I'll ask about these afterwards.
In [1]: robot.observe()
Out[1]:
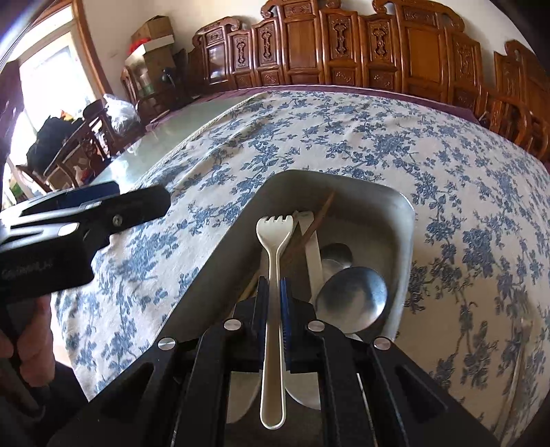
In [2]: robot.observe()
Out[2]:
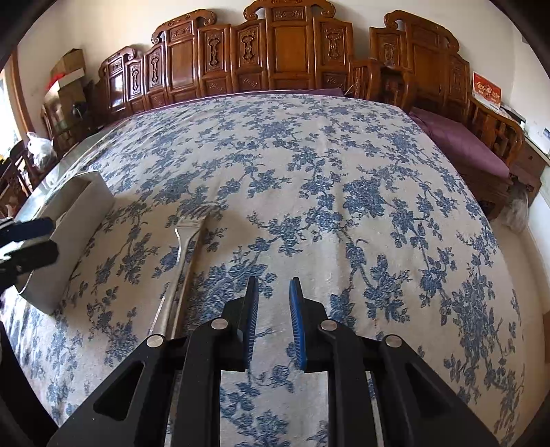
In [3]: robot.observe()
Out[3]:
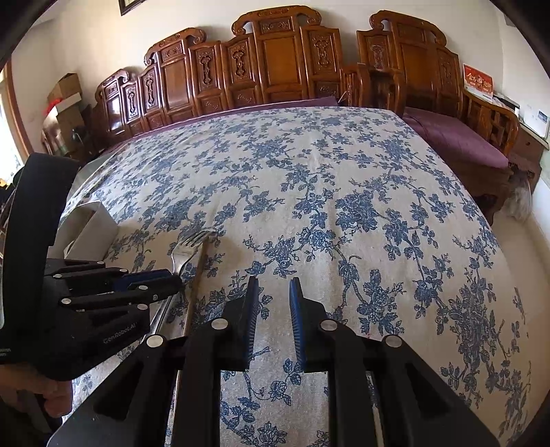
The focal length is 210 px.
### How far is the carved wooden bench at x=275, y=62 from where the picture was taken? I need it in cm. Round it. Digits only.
92

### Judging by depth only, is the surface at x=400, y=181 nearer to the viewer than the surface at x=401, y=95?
Yes

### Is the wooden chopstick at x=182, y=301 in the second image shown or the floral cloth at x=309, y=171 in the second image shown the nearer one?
wooden chopstick

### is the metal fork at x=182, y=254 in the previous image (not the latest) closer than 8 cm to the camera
No

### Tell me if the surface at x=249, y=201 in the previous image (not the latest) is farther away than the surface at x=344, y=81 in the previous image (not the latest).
No

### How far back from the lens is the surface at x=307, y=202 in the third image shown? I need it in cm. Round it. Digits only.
24

